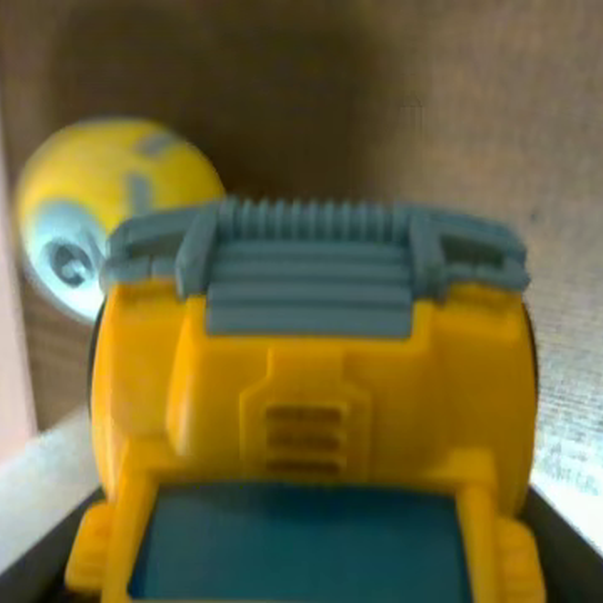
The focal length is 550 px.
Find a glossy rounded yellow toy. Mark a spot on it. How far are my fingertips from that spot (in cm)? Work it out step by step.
Where the fingertips would meet: pixel (287, 499), depth ~ 9.5 cm
Glossy rounded yellow toy: pixel (116, 168), depth ~ 13.2 cm
Forward = object depth - fingertip depth = 13.2 - 9.5 = 3.7 cm
Right of the fingertips ~ -4.2 cm
Down from the fingertips ~ -6.7 cm
Straight-line distance = sqrt(forward**2 + right**2 + down**2) = sqrt(3.7**2 + (-4.2)**2 + (-6.7)**2) = 8.7 cm
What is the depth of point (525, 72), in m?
0.142
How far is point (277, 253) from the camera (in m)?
0.069
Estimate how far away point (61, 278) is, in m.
0.139
